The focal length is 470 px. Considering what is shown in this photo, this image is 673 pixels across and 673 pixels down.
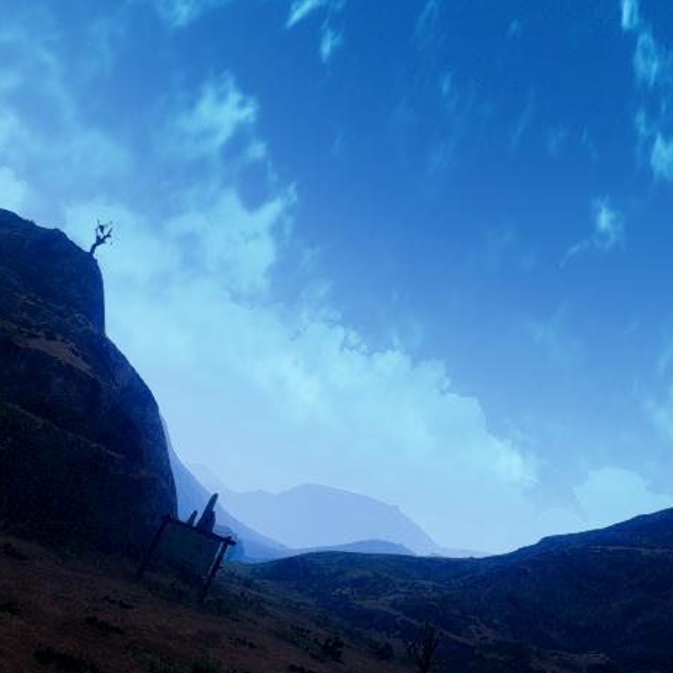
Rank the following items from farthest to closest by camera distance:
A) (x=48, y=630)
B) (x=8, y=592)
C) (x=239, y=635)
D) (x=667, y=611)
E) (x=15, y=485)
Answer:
1. (x=667, y=611)
2. (x=15, y=485)
3. (x=239, y=635)
4. (x=8, y=592)
5. (x=48, y=630)

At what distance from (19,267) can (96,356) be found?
12.6 meters

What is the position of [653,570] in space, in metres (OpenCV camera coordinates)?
(19.20, 14.11, 26.91)

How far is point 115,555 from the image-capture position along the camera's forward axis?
65.8 feet

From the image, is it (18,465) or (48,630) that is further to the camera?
(18,465)

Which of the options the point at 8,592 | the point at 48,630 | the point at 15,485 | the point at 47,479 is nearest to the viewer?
the point at 48,630

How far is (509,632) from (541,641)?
1846 mm

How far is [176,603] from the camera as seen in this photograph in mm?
14897

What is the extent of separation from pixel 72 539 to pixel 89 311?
98.2 feet

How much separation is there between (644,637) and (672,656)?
105 inches

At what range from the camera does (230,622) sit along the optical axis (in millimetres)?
15039

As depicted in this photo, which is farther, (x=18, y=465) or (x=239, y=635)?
(x=18, y=465)

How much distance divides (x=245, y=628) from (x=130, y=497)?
10165 millimetres

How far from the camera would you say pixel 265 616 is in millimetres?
20042

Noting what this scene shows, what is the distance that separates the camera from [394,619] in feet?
92.0

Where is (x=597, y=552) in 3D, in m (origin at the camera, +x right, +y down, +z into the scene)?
(18.10, 14.89, 30.95)

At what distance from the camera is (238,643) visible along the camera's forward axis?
40.0ft

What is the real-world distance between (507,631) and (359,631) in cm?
886

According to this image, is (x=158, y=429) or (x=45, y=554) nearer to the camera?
(x=45, y=554)

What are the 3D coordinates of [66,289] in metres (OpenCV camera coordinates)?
(-22.25, -3.93, 40.46)

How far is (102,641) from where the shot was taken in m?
8.08

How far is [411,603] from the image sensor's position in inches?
1235

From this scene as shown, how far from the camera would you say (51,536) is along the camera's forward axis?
16.5 meters
